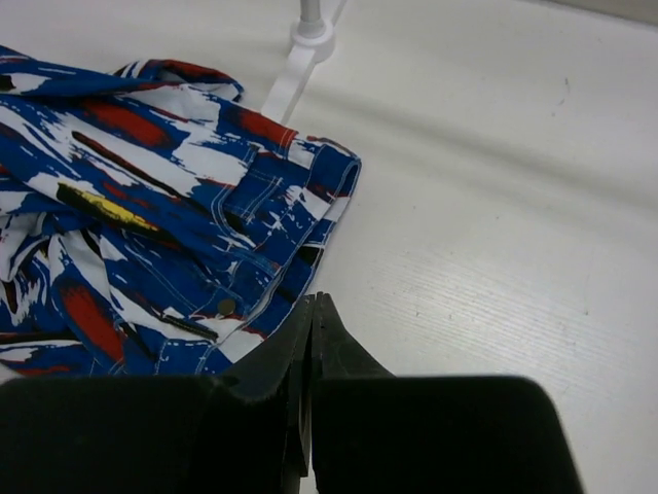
[request] How far back from the lens is point (x=392, y=91) in millimeters? No need to be exact. Don't use digits.
[reply] four hundred ninety-five millimetres
[request] Estimate depth: point (x=291, y=239). Answer in millimeters. No need to be exact. Don't use digits.
[reply] four hundred four millimetres
[request] Can you tell how far point (x=455, y=372) is from the camera in millimeters? No need to be exact. Don't use digits.
[reply] three hundred seventy-two millimetres
[request] Distance of point (x=154, y=208) from the lens in millimeters? No need to be exact. Don't use digits.
[reply] three hundred ninety-one millimetres
[request] i need the depth for point (x=311, y=190)
Answer in millimeters. No need to be exact. Don't use digits.
[reply] four hundred twenty-one millimetres
